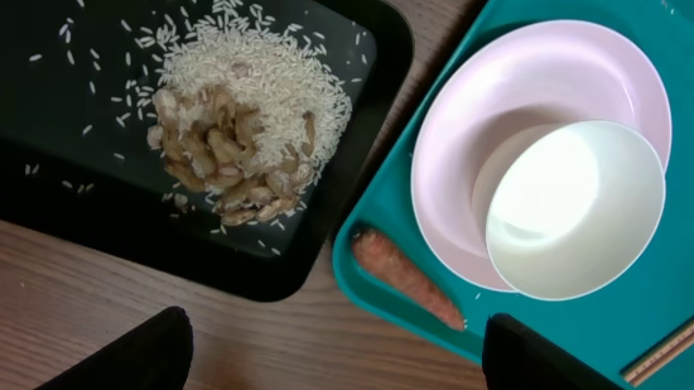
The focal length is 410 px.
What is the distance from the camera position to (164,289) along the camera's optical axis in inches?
11.08

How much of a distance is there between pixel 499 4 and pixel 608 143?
0.369 feet

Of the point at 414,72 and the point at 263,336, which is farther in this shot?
the point at 263,336

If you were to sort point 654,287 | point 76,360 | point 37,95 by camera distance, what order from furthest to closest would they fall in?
point 654,287 → point 76,360 → point 37,95

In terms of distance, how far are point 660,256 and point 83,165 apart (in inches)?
17.11

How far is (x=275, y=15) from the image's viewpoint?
23.3 cm

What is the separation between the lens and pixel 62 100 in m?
0.230

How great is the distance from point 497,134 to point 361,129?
3.81 inches

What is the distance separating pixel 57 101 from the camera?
0.230 metres

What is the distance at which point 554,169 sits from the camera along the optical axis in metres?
0.290

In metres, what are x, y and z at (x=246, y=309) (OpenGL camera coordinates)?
(-0.073, -0.083, -0.297)

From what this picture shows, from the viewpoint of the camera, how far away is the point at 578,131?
27.0 centimetres

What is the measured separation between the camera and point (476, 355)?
13.00 inches

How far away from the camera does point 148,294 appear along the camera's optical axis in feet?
0.920

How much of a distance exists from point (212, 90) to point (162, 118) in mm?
36

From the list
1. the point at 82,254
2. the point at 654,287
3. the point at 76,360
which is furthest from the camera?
the point at 654,287

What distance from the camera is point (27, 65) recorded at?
0.222 metres

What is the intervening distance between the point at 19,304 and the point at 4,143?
11.1 centimetres

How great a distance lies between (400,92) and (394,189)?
6.5cm

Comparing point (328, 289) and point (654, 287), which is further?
point (654, 287)

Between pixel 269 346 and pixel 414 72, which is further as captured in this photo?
pixel 269 346

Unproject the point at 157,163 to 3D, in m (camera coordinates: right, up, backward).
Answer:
(-0.117, 0.020, -0.250)

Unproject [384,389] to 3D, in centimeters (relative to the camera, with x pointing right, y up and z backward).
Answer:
(3.1, -16.0, -34.2)
